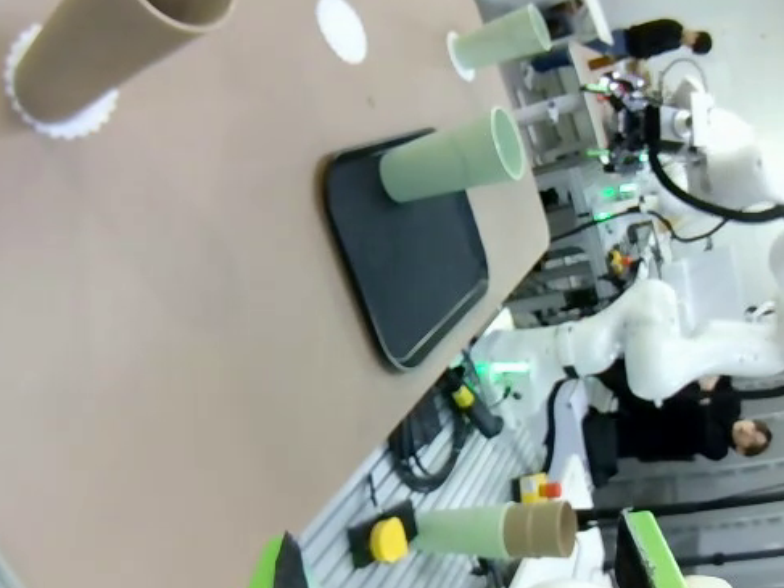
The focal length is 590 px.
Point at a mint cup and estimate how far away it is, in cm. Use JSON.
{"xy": [478, 153], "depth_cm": 62.3}
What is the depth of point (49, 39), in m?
0.264
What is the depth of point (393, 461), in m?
0.889
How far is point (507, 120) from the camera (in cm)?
66.9
